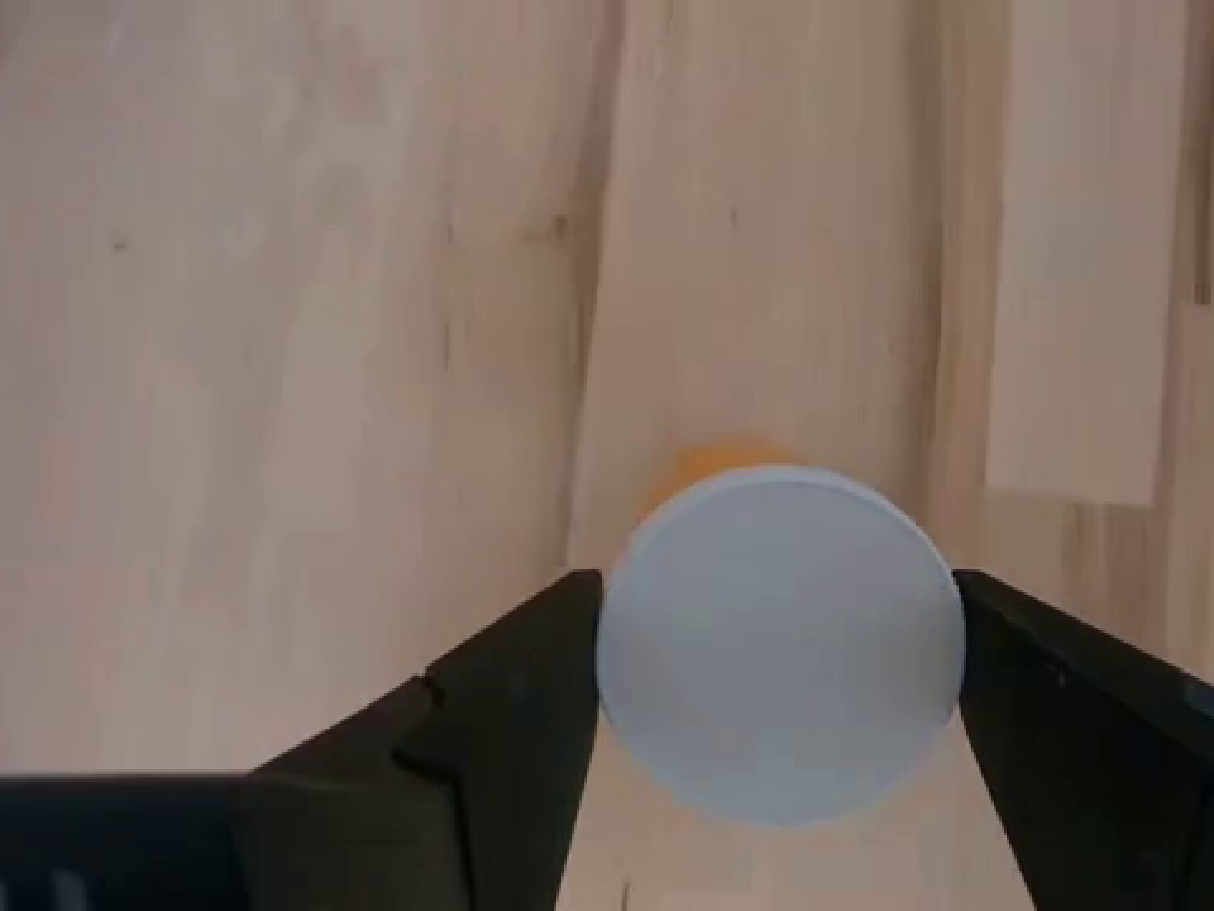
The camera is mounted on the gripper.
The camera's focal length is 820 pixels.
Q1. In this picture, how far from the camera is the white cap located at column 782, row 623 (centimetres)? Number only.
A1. 9.5

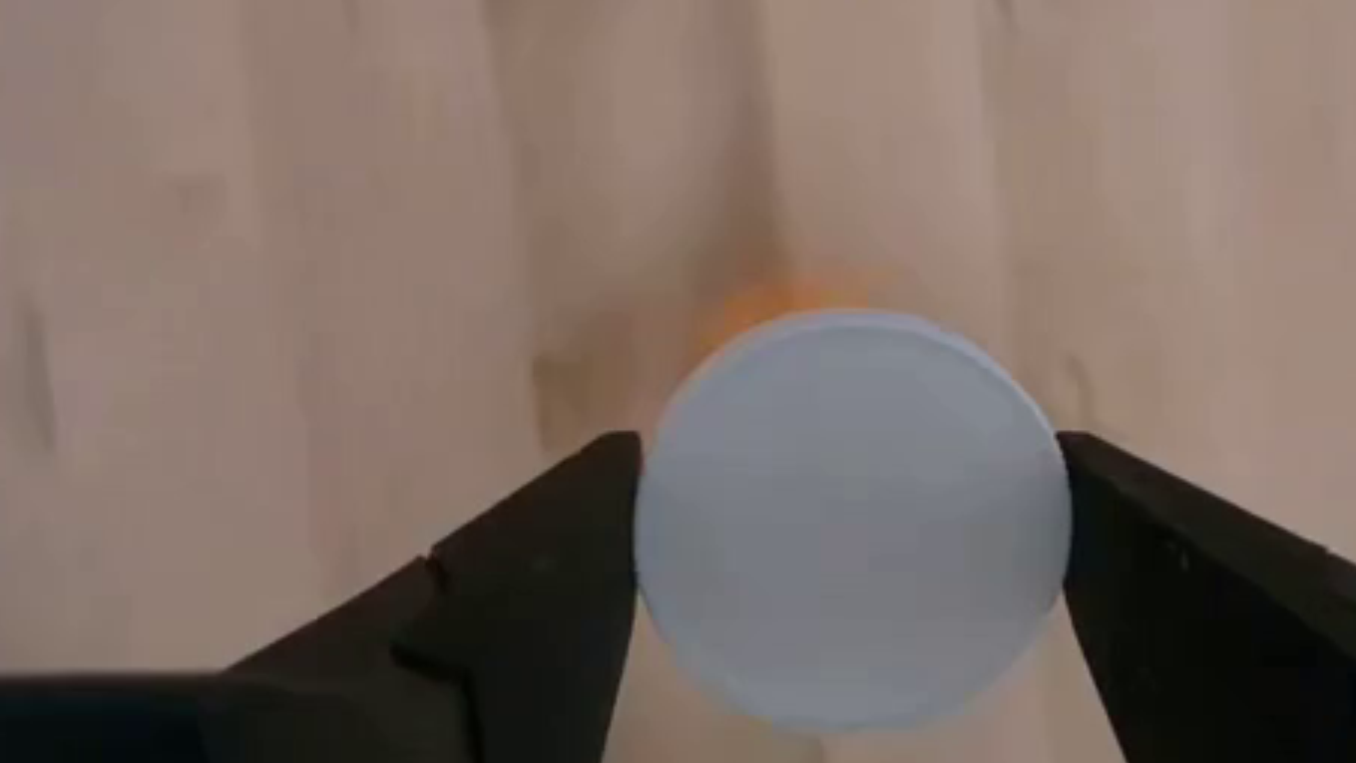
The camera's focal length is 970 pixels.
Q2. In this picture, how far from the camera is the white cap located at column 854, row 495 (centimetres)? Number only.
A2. 9.5

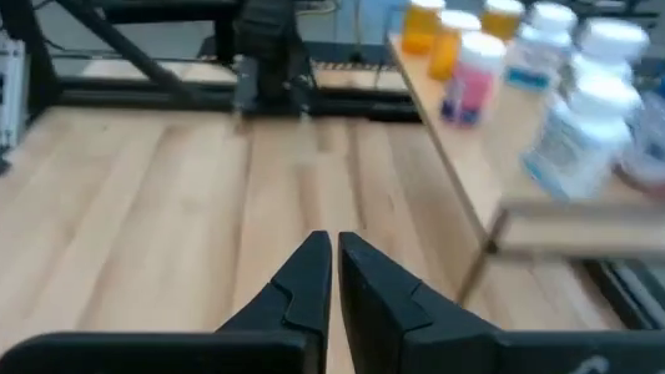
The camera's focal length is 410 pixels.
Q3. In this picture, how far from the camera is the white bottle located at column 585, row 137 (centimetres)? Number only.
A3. 27.7

